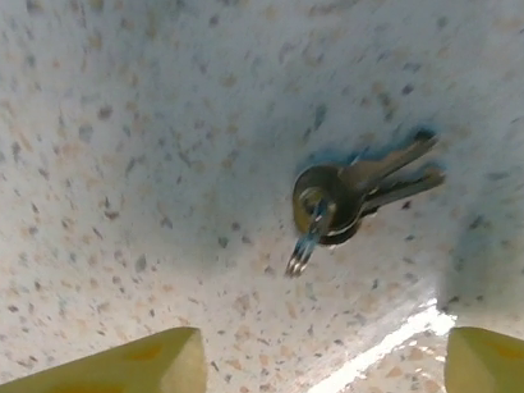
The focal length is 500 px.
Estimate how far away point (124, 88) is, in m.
0.100
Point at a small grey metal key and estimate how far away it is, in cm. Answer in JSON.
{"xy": [354, 193], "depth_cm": 9.7}
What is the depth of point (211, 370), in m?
0.117
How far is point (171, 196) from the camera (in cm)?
10.5
